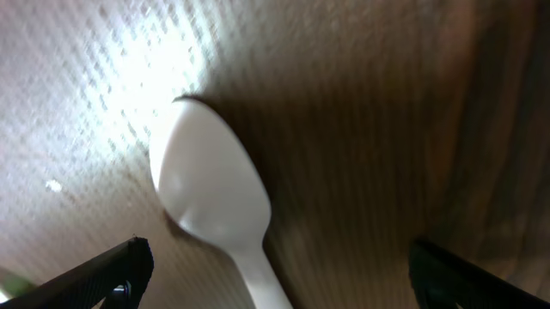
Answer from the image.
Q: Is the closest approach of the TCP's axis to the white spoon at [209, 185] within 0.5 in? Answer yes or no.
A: No.
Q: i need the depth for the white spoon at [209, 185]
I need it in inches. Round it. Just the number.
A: 3
